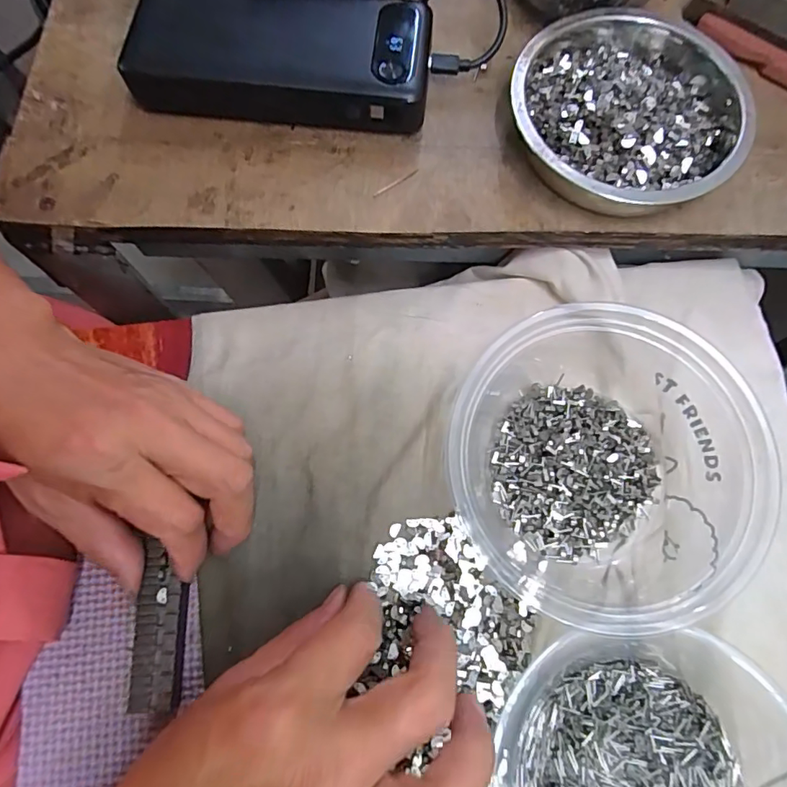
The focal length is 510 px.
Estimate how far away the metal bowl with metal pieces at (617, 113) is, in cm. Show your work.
Edges: (511, 113), (755, 113)
Real size ≈ 12.9 cm
Size in the image = 755 - 511 = 244 px
Distance = focal length * real size / size in the image = 510 * 12.9 / 244 = 27.0 cm
